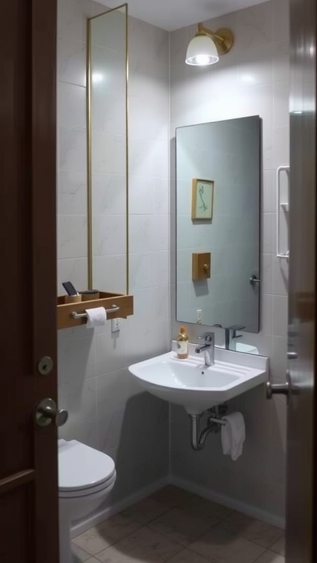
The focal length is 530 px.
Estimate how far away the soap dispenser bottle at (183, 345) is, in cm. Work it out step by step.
Edges: (182, 326), (182, 359)
Actual size ≈ 18.4 cm
Size in pixels = 359 - 326 = 33 px
Distance from the camera = focal length * actual size / size in pixels = 530 * 18.4 / 33 = 295.5 cm
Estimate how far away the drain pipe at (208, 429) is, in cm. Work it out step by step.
Edges: (196, 414), (196, 451)
Actual size ≈ 19.2 cm
Size in pixels = 451 - 414 = 37 px
Distance from the camera = focal length * actual size / size in pixels = 530 * 19.2 / 37 = 275.0 cm
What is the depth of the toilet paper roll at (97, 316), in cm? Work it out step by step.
Edges: (96, 307), (96, 327)
Actual size ≈ 8.6 cm
Size in pixels = 327 - 307 = 20 px
Distance from the camera = focal length * actual size / size in pixels = 530 * 8.6 / 20 = 227.9 cm
